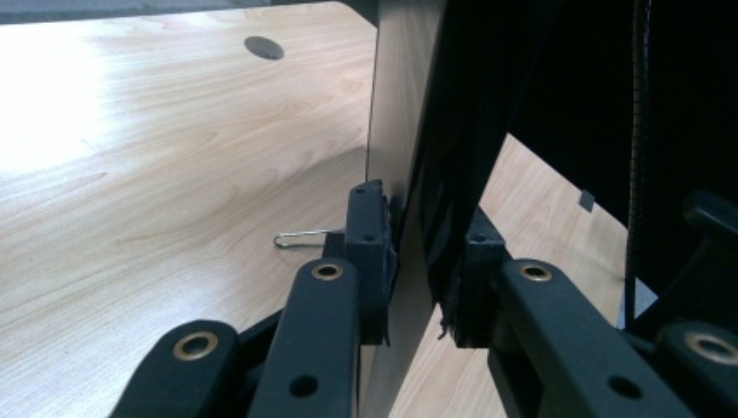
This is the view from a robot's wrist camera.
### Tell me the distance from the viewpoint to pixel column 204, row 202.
29.6 cm.

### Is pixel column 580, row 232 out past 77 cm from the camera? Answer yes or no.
No.

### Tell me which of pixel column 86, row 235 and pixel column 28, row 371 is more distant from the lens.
Pixel column 86, row 235.

